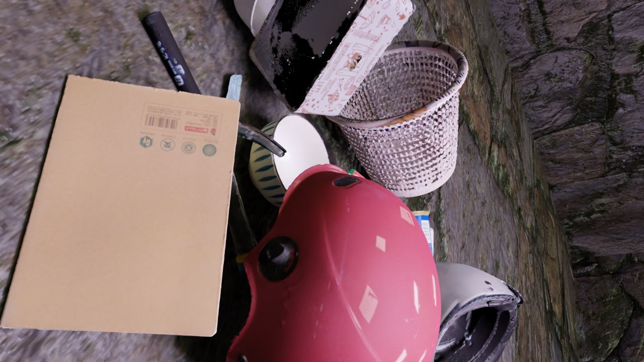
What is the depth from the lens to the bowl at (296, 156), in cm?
56.8
